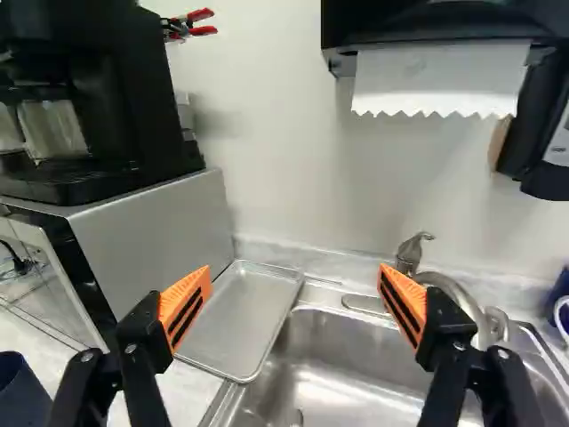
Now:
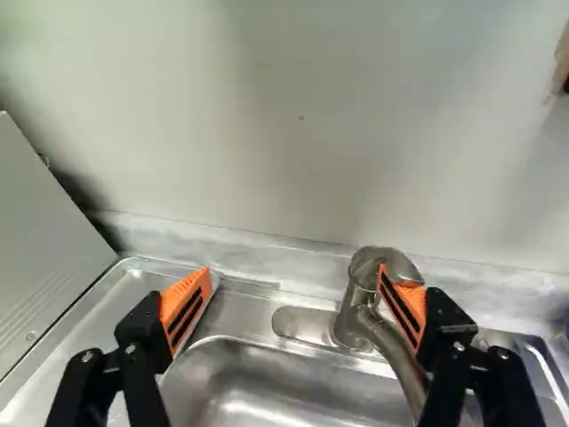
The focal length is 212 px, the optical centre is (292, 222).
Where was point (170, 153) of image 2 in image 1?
[290, 195]
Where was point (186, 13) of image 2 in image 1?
[322, 137]
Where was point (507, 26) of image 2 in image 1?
[462, 146]
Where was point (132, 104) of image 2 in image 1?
[280, 170]
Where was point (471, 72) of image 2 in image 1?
[449, 163]
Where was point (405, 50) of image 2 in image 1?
[418, 155]
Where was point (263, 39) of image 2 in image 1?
[355, 148]
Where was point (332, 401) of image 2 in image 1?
[383, 369]
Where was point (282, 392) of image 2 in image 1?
[344, 362]
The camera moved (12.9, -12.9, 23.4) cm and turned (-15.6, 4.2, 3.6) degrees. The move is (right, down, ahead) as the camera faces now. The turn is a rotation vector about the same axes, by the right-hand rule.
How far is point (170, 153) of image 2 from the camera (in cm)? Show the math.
Match in image 1: (290, 195)
Lens distortion: small
Without the rotation = (290, 195) rotated by (15.6, -4.2, -3.6) degrees = (270, 133)
Shift in x = 270 - 170 = 100 px
Pixels from centre = 270 - 292 = -22 px
Depth = (focal length · move right - pixels from centre · move ahead) / shift = (212 · 12.9 - (-22) · 23.4) / 100 = (2734.8 - (-514.8)) / 100 = 3249.6 / 100 = 32.5 cm
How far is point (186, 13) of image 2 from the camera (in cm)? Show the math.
Match in image 1: (322, 137)
Lens distortion: too large to triangulate
Depth by eye ≈ 20.8 cm
